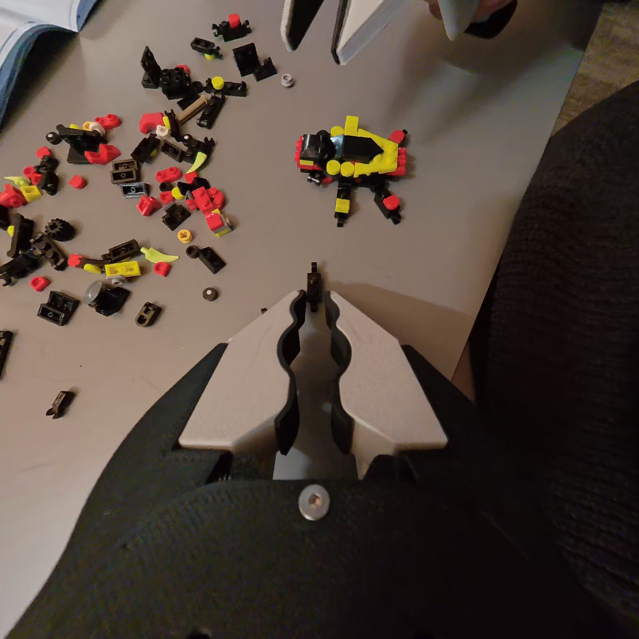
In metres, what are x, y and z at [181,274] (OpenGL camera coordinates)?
(-0.084, 0.027, -0.163)

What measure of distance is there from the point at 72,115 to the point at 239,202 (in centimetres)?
14.0

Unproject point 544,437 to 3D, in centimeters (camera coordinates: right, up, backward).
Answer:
(9.8, -5.1, -11.6)

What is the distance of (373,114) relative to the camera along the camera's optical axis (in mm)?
185

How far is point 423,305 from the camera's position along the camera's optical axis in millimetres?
157

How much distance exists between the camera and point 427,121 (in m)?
0.183

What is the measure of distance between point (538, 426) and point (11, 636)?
0.164 meters

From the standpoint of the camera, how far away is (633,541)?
0.091 metres

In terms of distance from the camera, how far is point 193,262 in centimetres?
16.4

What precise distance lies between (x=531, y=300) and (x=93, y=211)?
0.263 metres

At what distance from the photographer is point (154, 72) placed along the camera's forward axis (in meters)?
0.186

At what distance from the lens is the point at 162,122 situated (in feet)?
0.590

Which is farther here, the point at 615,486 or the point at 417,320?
the point at 417,320

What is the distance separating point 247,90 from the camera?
19.1 centimetres

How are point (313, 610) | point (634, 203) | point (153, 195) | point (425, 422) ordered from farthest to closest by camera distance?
point (153, 195) → point (634, 203) → point (425, 422) → point (313, 610)

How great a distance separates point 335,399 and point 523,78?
26.3 cm

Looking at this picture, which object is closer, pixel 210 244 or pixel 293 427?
pixel 293 427

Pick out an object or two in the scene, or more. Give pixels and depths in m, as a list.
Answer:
- dark sleeve [570,311]: 0.125 m
- grey table [345,249]: 0.165 m
